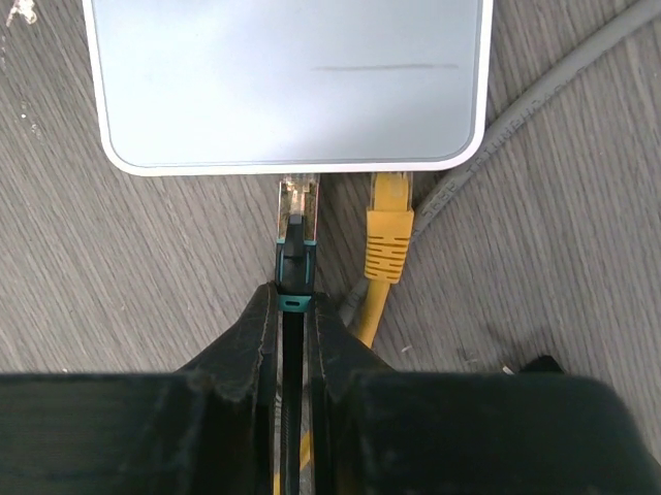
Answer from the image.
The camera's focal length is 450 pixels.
Find the real distance, not the image one, between pixel (117, 276) and pixel (384, 209). Measure in inches. Reply in plain English. Answer: Roughly 3.9 inches in a straight line.
I'd like the distance from the camera to pixel (384, 209). Measure in inches. Reply in plain English. Answer: Depth: 5.1 inches.
I'd like the distance from the camera to pixel (7, 270). Measure in inches. Reply in plain English. Answer: That's 6.3 inches.
Work out how far pixel (344, 222) is from the camera's viewpoint. Measure in inches. Reply in plain English. Answer: The depth is 5.8 inches.
Camera-to-pixel (462, 92) range? Measure in inches. Reply in plain English. Answer: It's roughly 4.4 inches from the lens.
what is distance of pixel (315, 338) to the camera
Measure in inches. Reply in plain English. Answer: Estimated at 3.8 inches.
Judge whether pixel (117, 276) lies more than 3 inches away from the camera. Answer: yep
Estimate how far from the lens pixel (321, 213) is. Measure in inches. Reply in plain English. Answer: The camera is 5.8 inches from pixel (321, 213).
